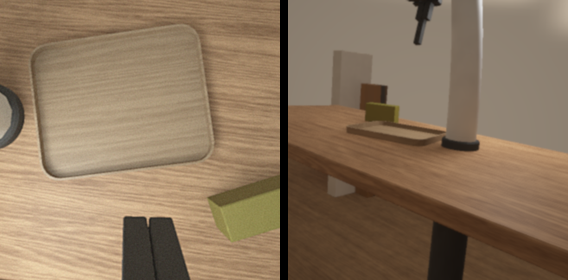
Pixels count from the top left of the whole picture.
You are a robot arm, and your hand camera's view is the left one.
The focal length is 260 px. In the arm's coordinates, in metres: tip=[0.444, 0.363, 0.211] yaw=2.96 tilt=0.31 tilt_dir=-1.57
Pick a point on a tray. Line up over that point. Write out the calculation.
Tray: pixel (121, 103)
Going straight down, the gripper lands at: (141, 172)
Gap right in the image ≈ -0.029 m
Gap up in the image ≈ 0.089 m
Image right, in the arm's axes = (cos(yaw), sin(yaw)) = (cos(2.96), sin(2.96)) = (-0.984, 0.181)
Image up, in the arm's axes = (-sin(yaw), cos(yaw)) = (-0.181, -0.984)
Move = gap right × image right + gap up × image up = -0.029 × (-0.984, 0.181) + 0.089 × (-0.181, -0.984) = (0.012, -0.093) m
New position = tip + move = (0.444, 0.363) + (0.012, -0.093) = (0.456, 0.270) m
Length of the move = √(0.012² + (-0.093)²) = 0.094 m
Lined up before the move (within 0.02 m)? 0.094 ≥ 0.02, so no
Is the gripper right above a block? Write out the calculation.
Block: pixel (263, 206)
Going straight down, the gripper lands at: (141, 172)
Gap right in the image ≈ 0.130 m
Gap up in the image ≈ -0.026 m
Image right, in the arm's axes = (cos(yaw), sin(yaw)) = (cos(2.96), sin(2.96)) = (-0.984, 0.181)
Image up, in the arm's axes = (-sin(yaw), cos(yaw)) = (-0.181, -0.984)
Move = gap right × image right + gap up × image up = 0.130 × (-0.984, 0.181) + (-0.026) × (-0.181, -0.984) = (-0.123, 0.049) m
New position = tip + move = (0.444, 0.363) + (-0.123, 0.049) = (0.321, 0.412) m
Length of the move = √((-0.123)² + 0.049²) = 0.132 m
Lined up (within 0.02 m)? 0.132 ≥ 0.02, so no
